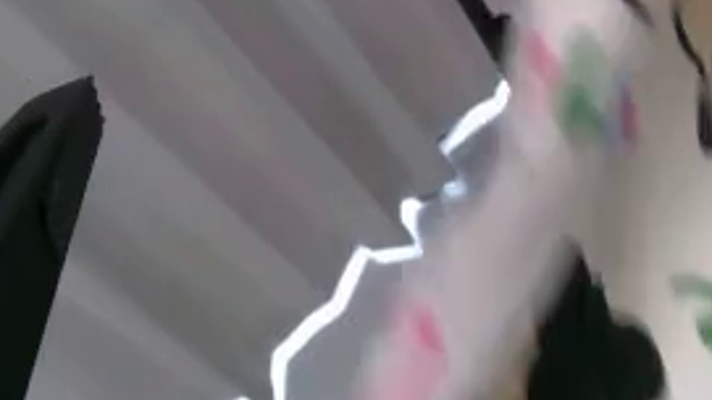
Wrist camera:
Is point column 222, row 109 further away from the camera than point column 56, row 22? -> Yes.
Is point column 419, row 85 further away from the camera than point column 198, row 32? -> Yes.
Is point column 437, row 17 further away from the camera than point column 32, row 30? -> Yes.
